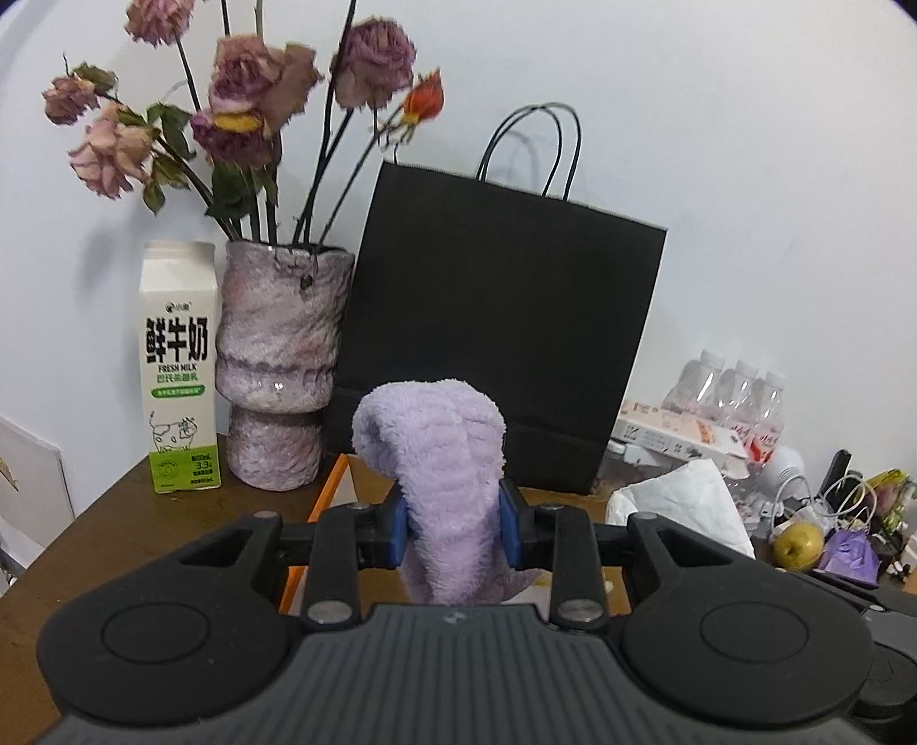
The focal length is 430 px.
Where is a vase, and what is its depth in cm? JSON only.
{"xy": [285, 298], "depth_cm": 32.7}
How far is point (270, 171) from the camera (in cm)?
27.8
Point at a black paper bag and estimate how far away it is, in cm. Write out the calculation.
Pixel: (514, 293)
Opposite edges: (348, 302), (631, 369)
Span in the image = √((631 − 348)² + (369 − 302)²) = 291 px
Actual span ≈ 24.8 cm
Distance from the camera = focal length × actual span ÷ span in the image = 430 × 24.8 ÷ 291 = 36.6 cm
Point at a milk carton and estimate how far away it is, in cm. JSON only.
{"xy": [176, 278], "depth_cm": 29.6}
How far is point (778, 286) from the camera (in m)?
0.45
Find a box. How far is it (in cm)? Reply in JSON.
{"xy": [660, 430], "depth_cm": 37.1}
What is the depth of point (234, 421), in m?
0.38
